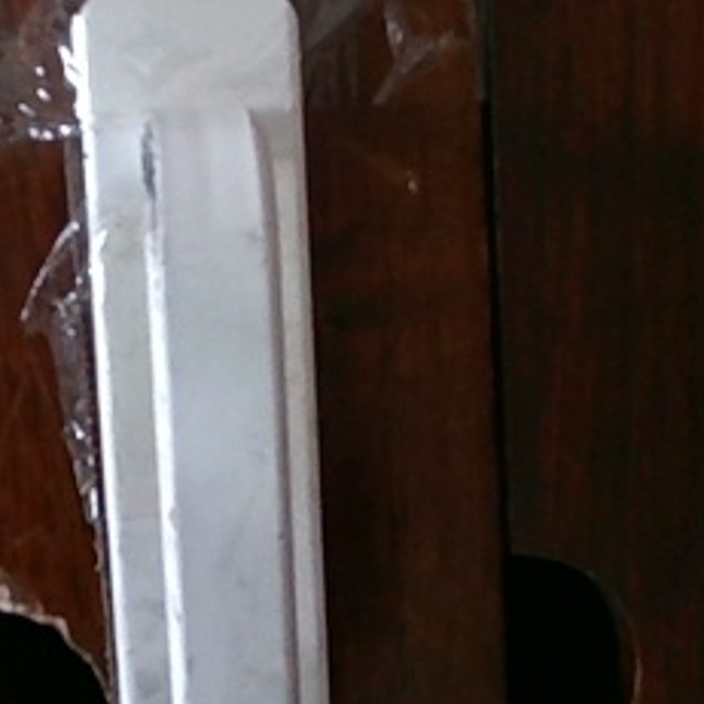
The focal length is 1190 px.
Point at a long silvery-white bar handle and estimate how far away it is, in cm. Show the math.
Position in the image: (187, 41)
Opposite edges: (104, 506), (314, 496)
Size in the image = sqrt((314 - 104)**2 + (506 - 496)**2) = 210 px
True size ~ 3.1 cm
Distance = focal length * true size / size in the image = 1190 * 3.1 / 210 = 17.6 cm
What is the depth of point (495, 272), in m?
0.177
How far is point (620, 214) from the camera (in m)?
0.178
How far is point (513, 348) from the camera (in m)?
0.178
